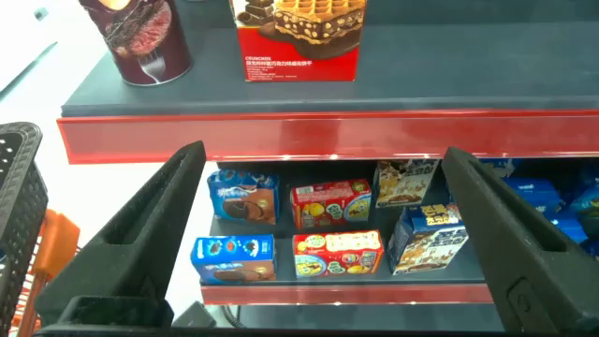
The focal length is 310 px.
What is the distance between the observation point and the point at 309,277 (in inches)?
22.10

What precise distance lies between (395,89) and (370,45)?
0.242ft

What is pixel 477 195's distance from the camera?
0.104 meters

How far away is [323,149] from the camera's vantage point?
25.7 cm

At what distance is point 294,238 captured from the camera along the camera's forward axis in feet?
1.746

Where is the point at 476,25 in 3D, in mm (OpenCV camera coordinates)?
(191, -159, 329)

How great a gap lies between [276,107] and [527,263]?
0.665ft

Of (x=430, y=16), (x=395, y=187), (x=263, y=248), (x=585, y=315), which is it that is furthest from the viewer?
(x=395, y=187)

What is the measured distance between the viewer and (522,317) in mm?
81

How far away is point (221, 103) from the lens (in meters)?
0.249

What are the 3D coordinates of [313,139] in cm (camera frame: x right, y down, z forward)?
(1.1, -2.7, 25.3)

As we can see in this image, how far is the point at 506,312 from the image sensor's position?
88mm

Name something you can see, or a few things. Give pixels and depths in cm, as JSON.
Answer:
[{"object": "cart", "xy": [17, 215], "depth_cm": 27.8}]

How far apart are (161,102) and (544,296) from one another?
262mm

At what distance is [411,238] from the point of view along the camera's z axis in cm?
47.7

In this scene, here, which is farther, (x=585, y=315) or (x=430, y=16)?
(x=430, y=16)

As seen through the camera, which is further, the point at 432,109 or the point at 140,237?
the point at 432,109

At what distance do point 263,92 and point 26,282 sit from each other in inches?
12.40
